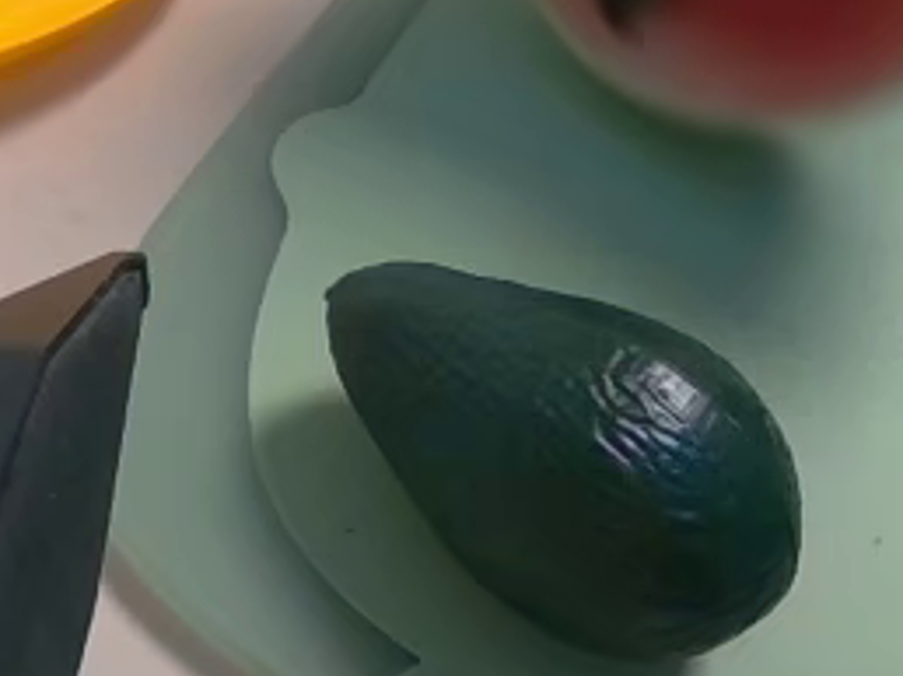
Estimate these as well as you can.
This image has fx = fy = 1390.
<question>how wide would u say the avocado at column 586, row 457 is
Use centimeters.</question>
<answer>about 5.3 cm</answer>
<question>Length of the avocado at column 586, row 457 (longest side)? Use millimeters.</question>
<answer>about 87 mm</answer>
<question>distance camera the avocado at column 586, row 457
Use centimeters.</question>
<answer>about 22.1 cm</answer>
